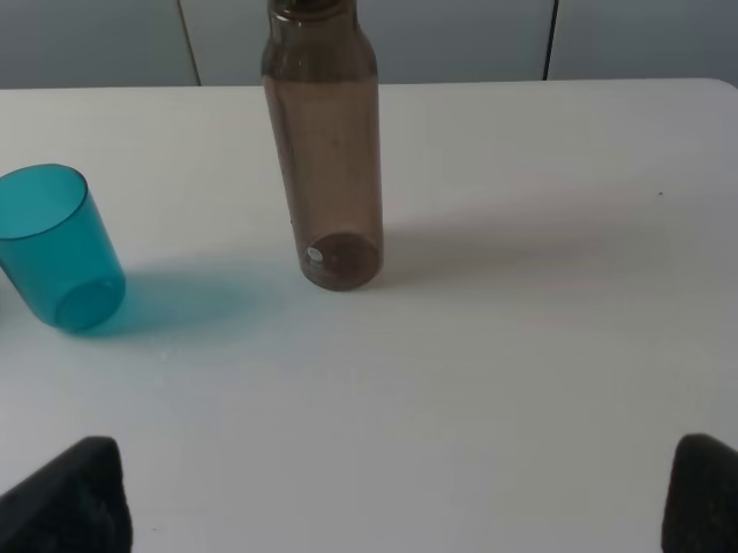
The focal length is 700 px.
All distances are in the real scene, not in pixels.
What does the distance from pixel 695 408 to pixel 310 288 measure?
0.841 ft

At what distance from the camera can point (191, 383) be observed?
44.9 centimetres

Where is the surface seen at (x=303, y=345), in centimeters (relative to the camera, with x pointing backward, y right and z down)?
(-46.2, -4.5, 4.4)

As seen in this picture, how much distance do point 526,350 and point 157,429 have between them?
0.769 ft

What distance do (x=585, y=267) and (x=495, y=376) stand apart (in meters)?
0.115

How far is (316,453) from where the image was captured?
1.349 ft

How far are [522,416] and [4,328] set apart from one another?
1.148 feet

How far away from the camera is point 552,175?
1.842ft

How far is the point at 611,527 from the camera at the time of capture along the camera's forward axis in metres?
0.374

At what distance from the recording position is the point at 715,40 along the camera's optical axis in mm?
762

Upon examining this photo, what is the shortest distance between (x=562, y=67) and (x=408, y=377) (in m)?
0.497

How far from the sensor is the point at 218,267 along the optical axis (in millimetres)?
512

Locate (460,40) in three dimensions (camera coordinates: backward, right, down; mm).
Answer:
(-772, 97, -260)

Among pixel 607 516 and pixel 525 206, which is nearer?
pixel 607 516

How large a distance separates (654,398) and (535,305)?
9.4 centimetres

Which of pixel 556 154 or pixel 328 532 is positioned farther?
pixel 556 154

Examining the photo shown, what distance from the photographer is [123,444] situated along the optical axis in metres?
0.423

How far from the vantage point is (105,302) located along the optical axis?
1.583 feet

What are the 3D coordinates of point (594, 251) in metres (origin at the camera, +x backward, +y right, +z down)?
(-0.506, 0.160, -0.019)

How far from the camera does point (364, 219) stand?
46.4 cm
